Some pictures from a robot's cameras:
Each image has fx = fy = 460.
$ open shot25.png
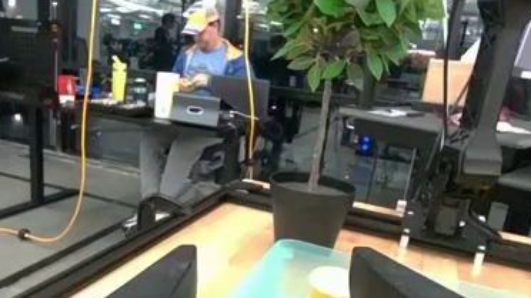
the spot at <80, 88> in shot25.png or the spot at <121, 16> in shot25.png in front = The spot at <80, 88> in shot25.png.
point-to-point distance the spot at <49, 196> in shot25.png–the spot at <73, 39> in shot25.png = 1.31 meters.
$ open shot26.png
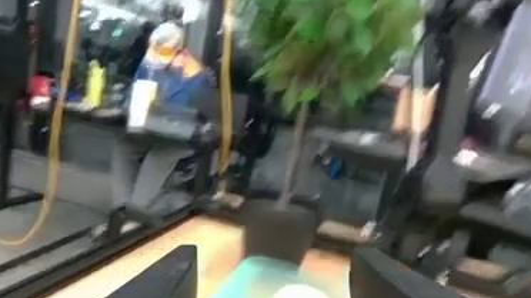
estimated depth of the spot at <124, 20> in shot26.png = 3.75 meters.
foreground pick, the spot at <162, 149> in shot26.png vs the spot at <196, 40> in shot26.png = The spot at <162, 149> in shot26.png.
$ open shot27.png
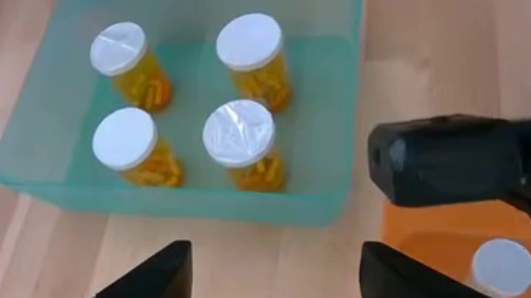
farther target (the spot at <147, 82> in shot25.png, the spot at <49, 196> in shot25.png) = The spot at <49, 196> in shot25.png.
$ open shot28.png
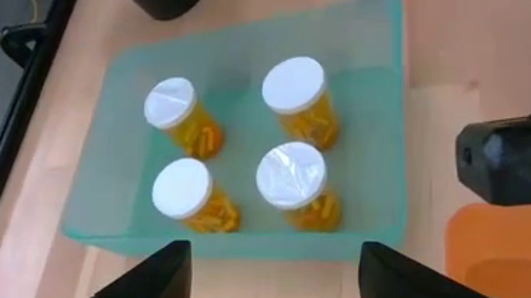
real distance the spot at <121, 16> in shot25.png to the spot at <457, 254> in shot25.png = 3.86 meters.
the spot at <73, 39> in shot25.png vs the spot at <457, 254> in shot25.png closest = The spot at <457, 254> in shot25.png.
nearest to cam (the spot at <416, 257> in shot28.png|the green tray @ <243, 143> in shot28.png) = The spot at <416, 257> in shot28.png.
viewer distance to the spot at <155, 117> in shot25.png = 2.14 meters.
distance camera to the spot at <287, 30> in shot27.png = 0.40 meters.
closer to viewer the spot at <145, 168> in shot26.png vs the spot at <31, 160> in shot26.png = The spot at <145, 168> in shot26.png.
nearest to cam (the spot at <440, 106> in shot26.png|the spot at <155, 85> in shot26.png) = The spot at <440, 106> in shot26.png.
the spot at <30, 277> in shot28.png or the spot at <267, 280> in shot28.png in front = The spot at <267, 280> in shot28.png.
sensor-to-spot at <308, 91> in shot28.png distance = 0.32 meters.
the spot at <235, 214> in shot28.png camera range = 0.36 meters.
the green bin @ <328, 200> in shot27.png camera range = 0.27 meters.
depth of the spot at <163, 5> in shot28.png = 0.51 meters.
